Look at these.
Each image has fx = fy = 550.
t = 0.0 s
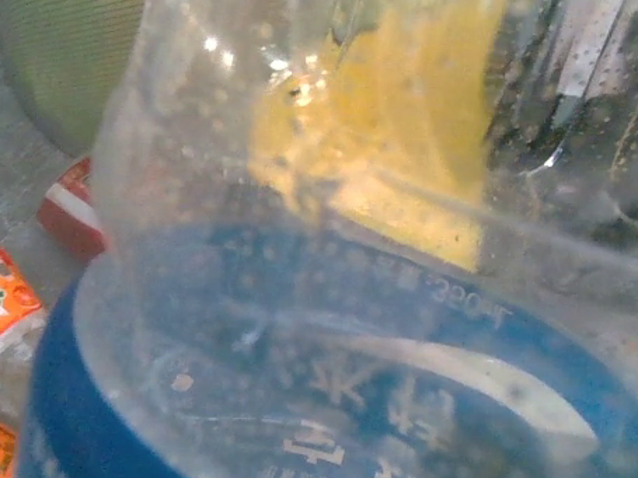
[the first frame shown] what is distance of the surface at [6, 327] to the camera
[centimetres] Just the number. 27.2
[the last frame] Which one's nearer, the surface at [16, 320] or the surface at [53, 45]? surface at [16, 320]
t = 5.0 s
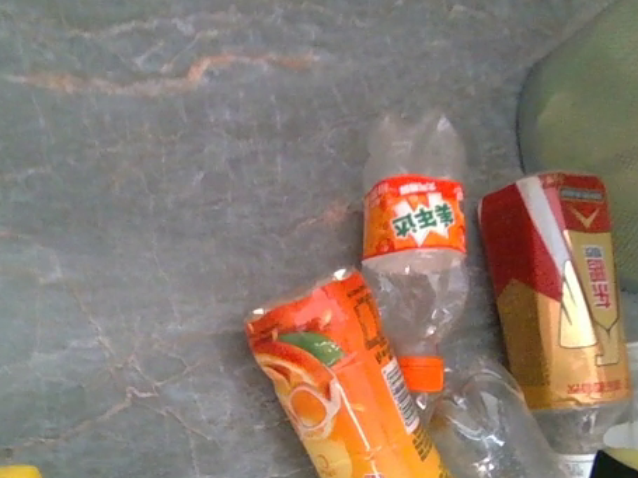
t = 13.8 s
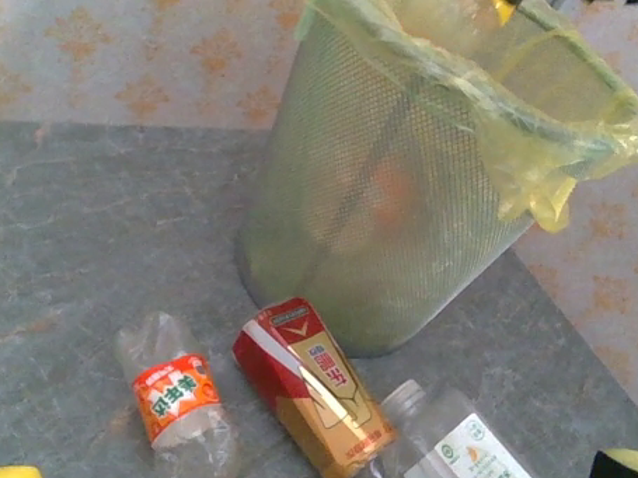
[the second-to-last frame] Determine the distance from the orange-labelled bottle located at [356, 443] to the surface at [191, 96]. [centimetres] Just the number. 20.7
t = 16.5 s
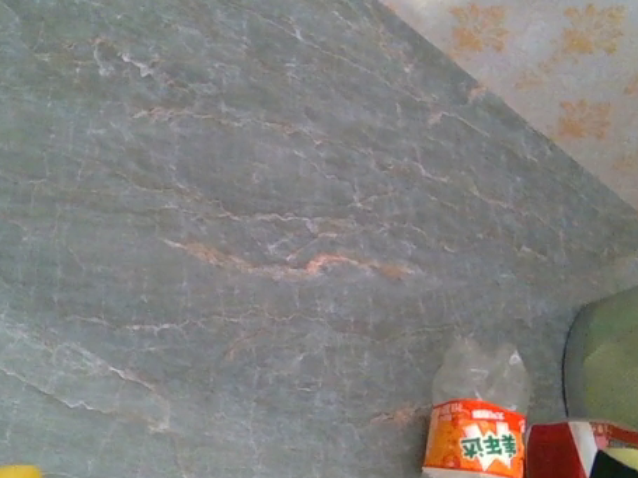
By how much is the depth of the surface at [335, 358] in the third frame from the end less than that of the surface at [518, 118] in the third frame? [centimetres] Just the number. 6.8
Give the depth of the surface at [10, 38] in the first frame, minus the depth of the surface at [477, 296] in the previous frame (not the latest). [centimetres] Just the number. -28.5
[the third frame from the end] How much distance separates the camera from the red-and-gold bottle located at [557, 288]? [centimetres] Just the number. 31.6
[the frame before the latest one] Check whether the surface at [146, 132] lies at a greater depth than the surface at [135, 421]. yes
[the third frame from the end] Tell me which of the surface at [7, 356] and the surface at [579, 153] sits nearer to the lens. surface at [7, 356]
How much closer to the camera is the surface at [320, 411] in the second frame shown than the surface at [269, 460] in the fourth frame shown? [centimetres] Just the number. 5.4
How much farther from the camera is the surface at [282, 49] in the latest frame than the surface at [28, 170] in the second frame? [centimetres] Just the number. 15.6
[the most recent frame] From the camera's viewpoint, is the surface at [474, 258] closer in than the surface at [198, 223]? no
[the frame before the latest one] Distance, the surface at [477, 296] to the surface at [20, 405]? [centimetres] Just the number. 49.2
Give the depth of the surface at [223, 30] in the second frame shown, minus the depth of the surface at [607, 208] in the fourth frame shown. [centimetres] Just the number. -25.2
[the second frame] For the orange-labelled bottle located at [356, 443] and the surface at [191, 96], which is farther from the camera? surface at [191, 96]
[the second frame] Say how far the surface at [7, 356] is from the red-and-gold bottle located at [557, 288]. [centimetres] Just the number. 28.7
